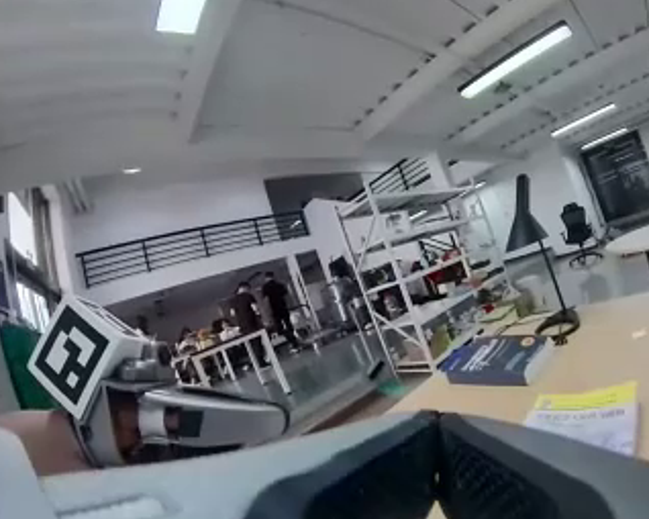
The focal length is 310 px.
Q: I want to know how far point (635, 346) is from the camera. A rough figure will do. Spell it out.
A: forty-two centimetres
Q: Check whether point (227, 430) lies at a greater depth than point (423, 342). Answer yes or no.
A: no
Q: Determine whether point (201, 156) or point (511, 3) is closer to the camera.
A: point (511, 3)
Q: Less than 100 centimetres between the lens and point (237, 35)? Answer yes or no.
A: no
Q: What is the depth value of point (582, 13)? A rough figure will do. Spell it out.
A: one hundred eighty centimetres
